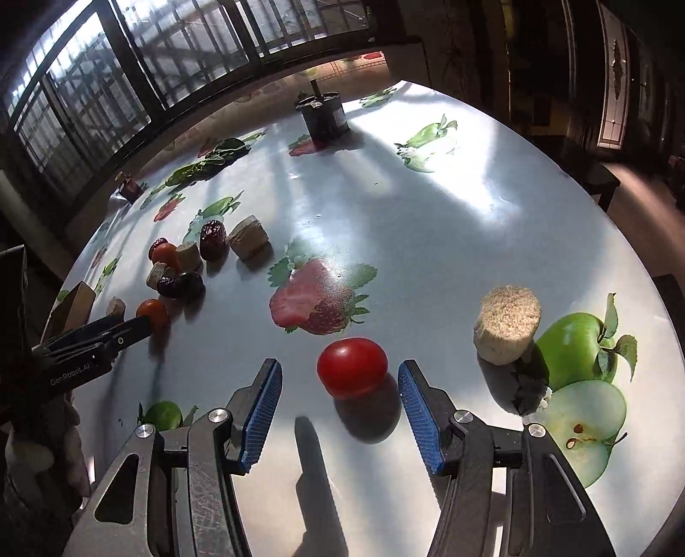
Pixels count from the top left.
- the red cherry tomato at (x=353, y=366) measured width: 31 mm
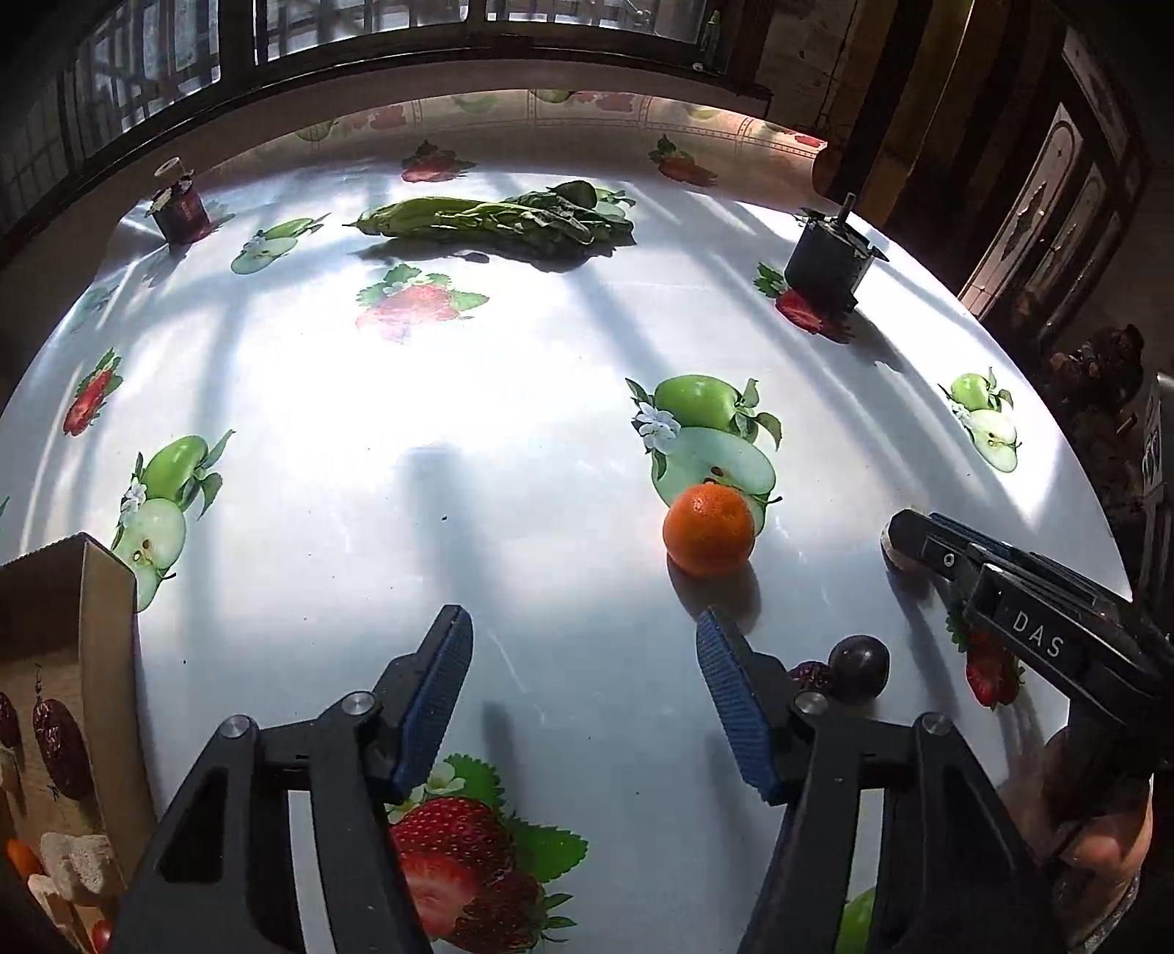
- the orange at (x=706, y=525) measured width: 32 mm
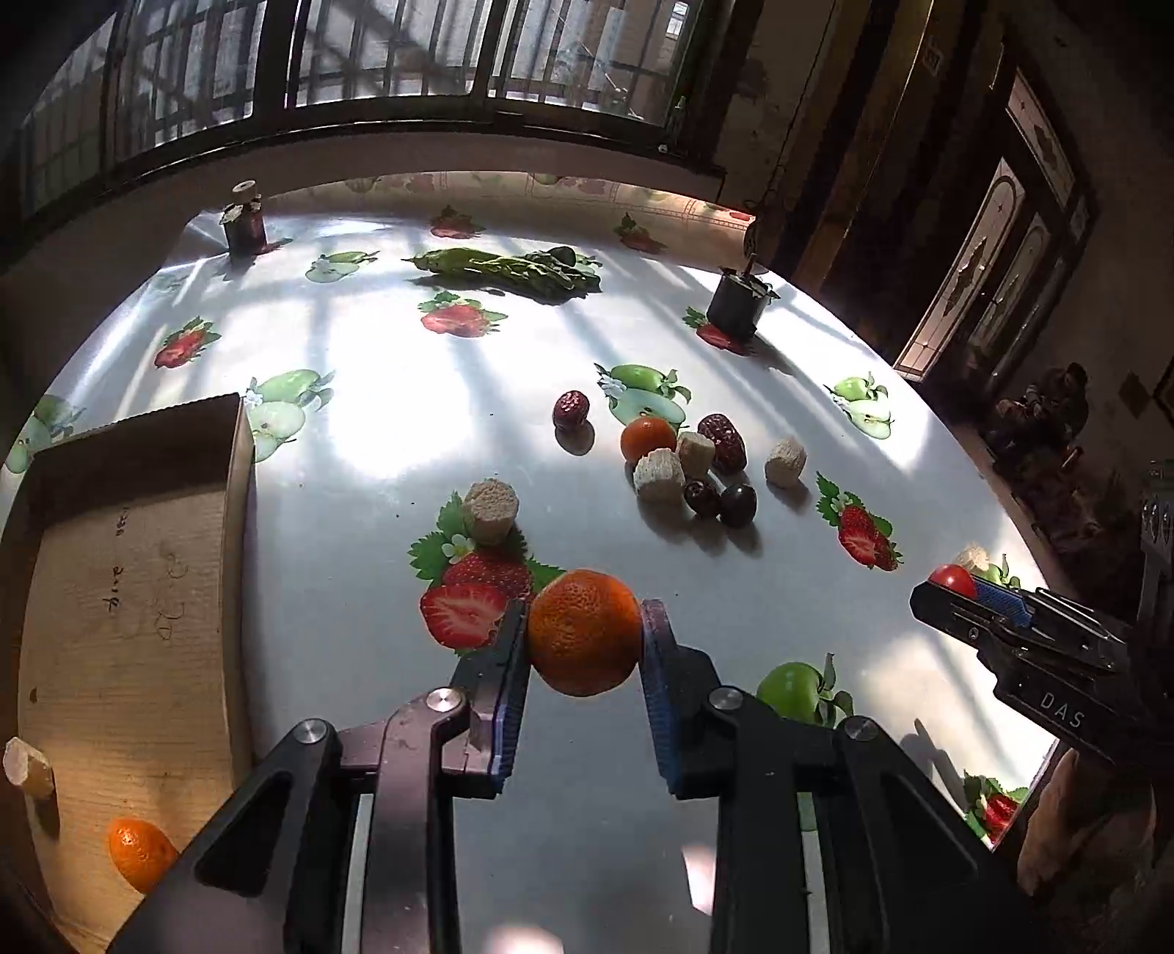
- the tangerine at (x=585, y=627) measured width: 27 mm
